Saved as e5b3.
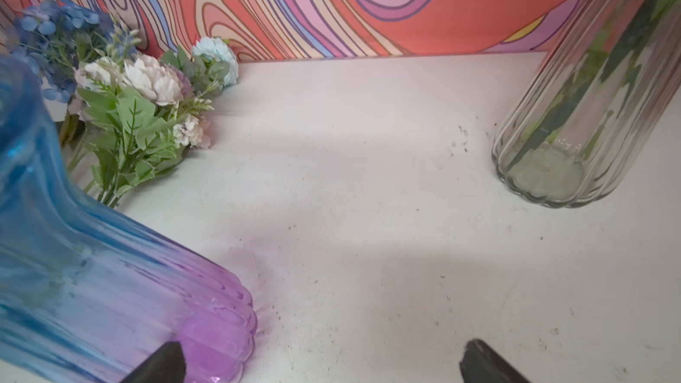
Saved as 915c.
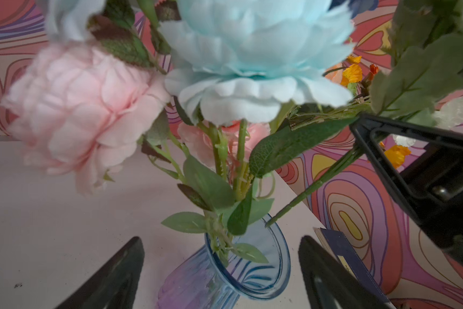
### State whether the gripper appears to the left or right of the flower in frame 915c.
Right

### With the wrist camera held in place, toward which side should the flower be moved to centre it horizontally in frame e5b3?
Right

